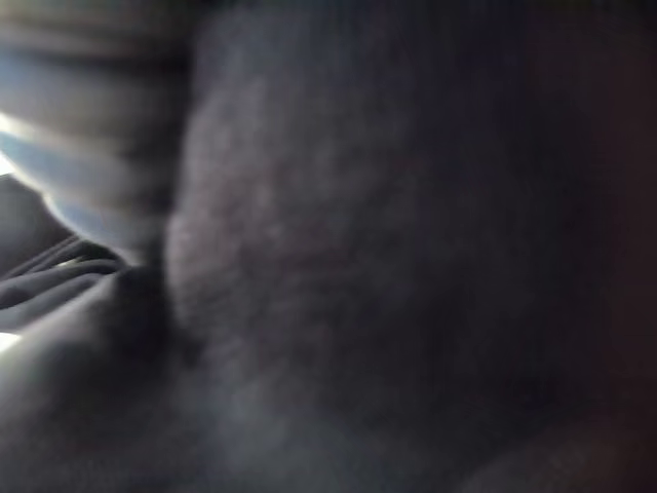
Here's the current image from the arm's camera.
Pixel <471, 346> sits 80 mm from the camera.
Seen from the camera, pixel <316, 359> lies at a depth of 80 mm.
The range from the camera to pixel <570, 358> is 78 mm.
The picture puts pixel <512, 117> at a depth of 76 mm.
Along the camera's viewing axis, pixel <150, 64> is 74 mm out.
